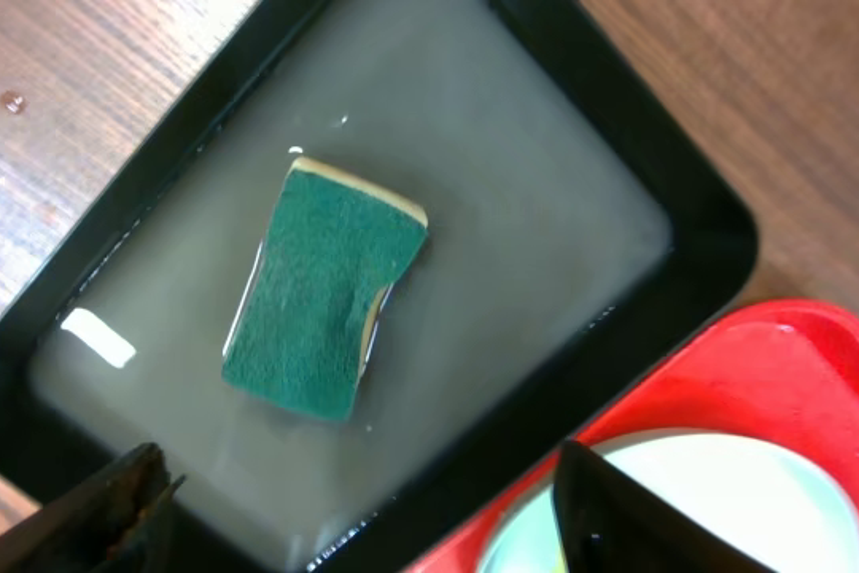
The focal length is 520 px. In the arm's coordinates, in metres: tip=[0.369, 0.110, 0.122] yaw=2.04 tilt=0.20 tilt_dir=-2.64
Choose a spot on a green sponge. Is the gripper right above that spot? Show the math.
Green sponge: pixel (345, 236)
Where the gripper would land: (362, 307)
Error right in the picture ≈ -0.006 m
Error up in the picture ≈ 0.028 m
Picture right, in the arm's axes = (cos(yaw), sin(yaw)) = (cos(2.04), sin(2.04)) = (-0.452, 0.892)
Picture up, in the arm's axes = (-sin(yaw), cos(yaw)) = (-0.892, -0.452)
Move = error right * picture right + error up * picture up = -0.006 * (-0.452, 0.892) + 0.028 * (-0.892, -0.452) = (-0.022, -0.018) m
Goal = tip + move = (0.369, 0.110) + (-0.022, -0.018) = (0.347, 0.092) m
Distance to move = sqrt((-0.022)^2 + (-0.018)^2) = 0.028 m
Lined up (within 0.02 m)? 0.028 >= 0.02, so no
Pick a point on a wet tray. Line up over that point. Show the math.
Wet tray: pixel (473, 101)
Where the gripper would land: (362, 307)
Error right in the picture ≈ 0.042 m
Error up in the picture ≈ 0.077 m
Picture right, in the arm's axes = (cos(yaw), sin(yaw)) = (cos(2.04), sin(2.04)) = (-0.452, 0.892)
Picture up, in the arm's axes = (-sin(yaw), cos(yaw)) = (-0.892, -0.452)
Move = error right * picture right + error up * picture up = 0.042 * (-0.452, 0.892) + 0.077 * (-0.892, -0.452) = (-0.088, 0.003) m
Goal = tip + move = (0.369, 0.110) + (-0.088, 0.003) = (0.281, 0.113) m
Distance to move = sqrt((-0.088)^2 + 0.003^2) = 0.088 m
Lined up before moving (within 0.02 m)? 0.088 >= 0.02, so no
